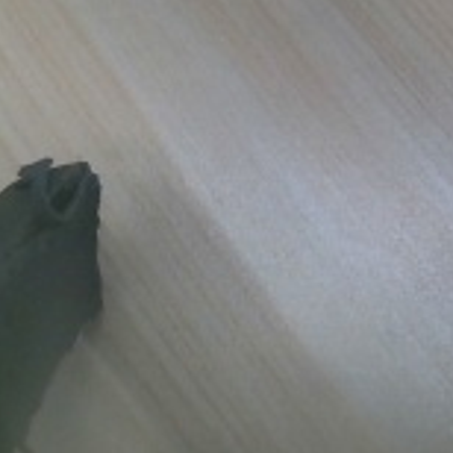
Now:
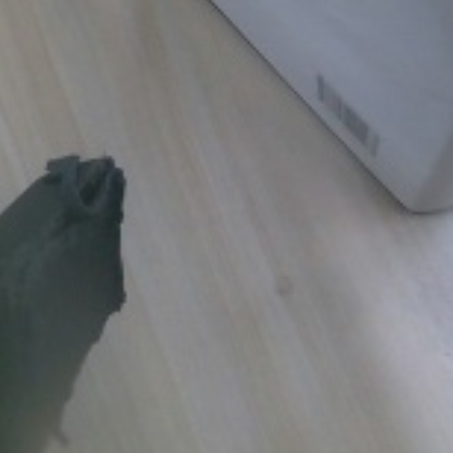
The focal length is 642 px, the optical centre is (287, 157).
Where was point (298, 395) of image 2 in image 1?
[360, 93]
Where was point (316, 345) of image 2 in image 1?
[371, 18]
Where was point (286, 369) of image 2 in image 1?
[331, 60]
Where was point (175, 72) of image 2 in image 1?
out of view
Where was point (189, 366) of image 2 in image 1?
[167, 86]
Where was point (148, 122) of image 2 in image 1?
out of view
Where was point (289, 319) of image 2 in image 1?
out of view
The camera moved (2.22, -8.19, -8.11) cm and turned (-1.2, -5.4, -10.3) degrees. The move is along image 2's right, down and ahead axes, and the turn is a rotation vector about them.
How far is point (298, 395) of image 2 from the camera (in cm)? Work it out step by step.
In image 1: (360, 93)
Lens distortion: small
Without the rotation = (360, 93) rotated by (1.2, 5.4, 10.3) degrees = (434, 98)
Disparity in y = 98 - 395 = -297 px
Pixels from centre = 98 - 157 = -59 px
Depth = (focal length * move down - pixels from centre * move ahead) / disparity = (642 * (-8.19) - (-59) * (-8.11)) / (-297) = (-5257.98 - 478.49) / (-297) = -5736.47 / (-297) = 19.3 cm
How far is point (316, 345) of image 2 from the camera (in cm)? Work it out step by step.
In image 1: (371, 18)
Lens distortion: small
Without the rotation = (371, 18) rotated by (1.2, 5.4, 10.3) degrees = (459, 24)
Disparity in y = 24 - 345 = -321 px
Pixels from centre = 24 - 157 = -133 px
Depth = (focal length * move down - pixels from centre * move ahead) / disparity = (642 * (-8.19) - (-133) * (-8.11)) / (-321) = (-5257.98 - 1078.63) / (-321) = -6336.61 / (-321) = 19.7 cm
